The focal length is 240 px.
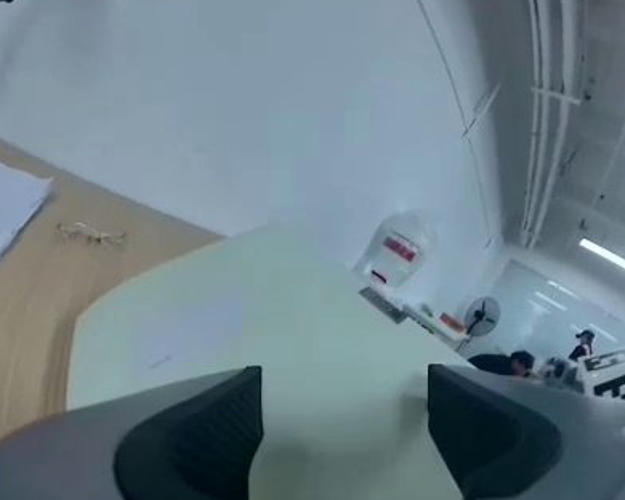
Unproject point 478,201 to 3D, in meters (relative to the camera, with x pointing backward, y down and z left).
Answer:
(-2.134, -0.525, -1.710)

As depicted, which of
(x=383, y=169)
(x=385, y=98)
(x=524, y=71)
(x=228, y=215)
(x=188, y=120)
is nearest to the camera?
(x=188, y=120)

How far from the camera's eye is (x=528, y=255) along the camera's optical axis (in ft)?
12.217

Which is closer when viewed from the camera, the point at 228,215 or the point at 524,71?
the point at 228,215

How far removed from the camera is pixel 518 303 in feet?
12.243

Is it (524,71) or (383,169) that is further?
(524,71)

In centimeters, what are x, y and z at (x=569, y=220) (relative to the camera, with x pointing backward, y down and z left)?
(-263.6, -52.1, -415.5)

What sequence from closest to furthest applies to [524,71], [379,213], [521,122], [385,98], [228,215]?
[228,215] → [385,98] → [379,213] → [524,71] → [521,122]

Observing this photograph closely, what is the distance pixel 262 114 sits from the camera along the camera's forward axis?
0.735 m

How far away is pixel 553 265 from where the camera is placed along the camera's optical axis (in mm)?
3344

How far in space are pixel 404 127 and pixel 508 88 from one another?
1.606 meters

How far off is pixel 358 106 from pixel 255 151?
1.554 feet

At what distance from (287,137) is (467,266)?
120.45 inches

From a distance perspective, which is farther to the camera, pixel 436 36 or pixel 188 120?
pixel 436 36

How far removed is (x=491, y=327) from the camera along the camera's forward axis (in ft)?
12.171

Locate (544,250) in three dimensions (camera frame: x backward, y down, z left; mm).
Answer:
(-3510, -4, -4552)

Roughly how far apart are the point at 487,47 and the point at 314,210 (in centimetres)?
176.7

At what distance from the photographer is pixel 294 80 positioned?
729mm

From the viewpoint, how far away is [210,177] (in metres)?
0.745

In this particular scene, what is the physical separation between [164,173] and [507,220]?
15.306ft

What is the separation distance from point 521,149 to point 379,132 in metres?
2.639

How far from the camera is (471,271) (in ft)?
10.417

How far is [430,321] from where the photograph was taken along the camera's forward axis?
5.968ft
